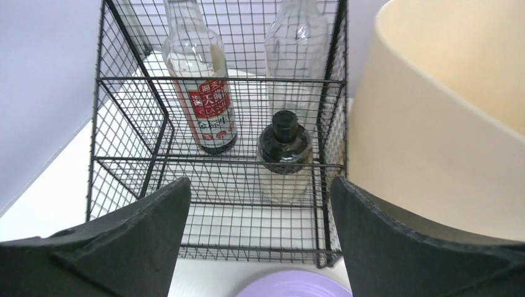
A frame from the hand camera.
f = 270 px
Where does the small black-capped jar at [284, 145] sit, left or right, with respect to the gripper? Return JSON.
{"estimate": "right"}
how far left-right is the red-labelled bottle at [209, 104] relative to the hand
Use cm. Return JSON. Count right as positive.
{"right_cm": -6.1}
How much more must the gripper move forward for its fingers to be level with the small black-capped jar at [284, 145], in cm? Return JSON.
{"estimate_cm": 9.3}
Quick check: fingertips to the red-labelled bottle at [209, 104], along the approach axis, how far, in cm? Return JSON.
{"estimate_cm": 15.9}
